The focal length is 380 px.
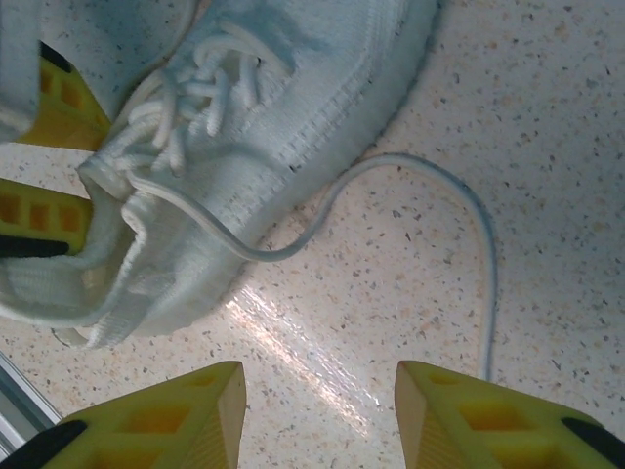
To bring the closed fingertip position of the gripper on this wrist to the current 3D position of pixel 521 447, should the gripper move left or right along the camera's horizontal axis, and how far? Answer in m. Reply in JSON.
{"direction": "right", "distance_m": 0.030}

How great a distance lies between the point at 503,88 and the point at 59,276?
0.192 m

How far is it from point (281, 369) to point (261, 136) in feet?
0.392

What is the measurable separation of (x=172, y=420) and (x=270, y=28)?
0.138 meters

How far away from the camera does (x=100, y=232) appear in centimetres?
15.0

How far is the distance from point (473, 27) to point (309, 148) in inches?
3.55

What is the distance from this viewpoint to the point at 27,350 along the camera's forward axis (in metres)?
0.243

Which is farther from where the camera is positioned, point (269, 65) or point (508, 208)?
point (508, 208)

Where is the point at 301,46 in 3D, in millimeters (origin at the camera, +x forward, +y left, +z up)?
(150, 5, 76)

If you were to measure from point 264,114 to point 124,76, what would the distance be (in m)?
0.109

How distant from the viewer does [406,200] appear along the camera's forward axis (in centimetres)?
17.8

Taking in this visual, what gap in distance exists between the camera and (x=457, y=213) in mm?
173

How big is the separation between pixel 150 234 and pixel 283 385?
0.363 ft

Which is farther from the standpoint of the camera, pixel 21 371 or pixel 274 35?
pixel 21 371

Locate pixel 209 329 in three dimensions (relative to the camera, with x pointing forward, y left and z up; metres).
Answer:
(0.209, 0.057, -0.050)

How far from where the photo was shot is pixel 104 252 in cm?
14.8

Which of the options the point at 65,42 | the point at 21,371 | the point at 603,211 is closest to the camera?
the point at 603,211

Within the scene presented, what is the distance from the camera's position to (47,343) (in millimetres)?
239

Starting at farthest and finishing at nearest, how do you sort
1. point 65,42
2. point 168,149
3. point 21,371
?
point 21,371 > point 65,42 > point 168,149

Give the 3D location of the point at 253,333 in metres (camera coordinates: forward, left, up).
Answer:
(0.203, 0.032, -0.051)

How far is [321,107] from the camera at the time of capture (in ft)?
0.505

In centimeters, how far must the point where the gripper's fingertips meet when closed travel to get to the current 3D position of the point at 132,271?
8.4

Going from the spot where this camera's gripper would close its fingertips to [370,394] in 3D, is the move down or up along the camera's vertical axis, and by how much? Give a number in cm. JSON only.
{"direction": "down", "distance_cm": 4.3}

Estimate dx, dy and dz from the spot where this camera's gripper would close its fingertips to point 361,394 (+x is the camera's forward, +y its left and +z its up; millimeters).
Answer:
(98, -23, -44)

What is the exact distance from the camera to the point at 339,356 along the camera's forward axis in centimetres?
19.2

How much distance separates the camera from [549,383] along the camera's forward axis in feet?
0.556

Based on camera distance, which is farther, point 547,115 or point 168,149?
point 547,115
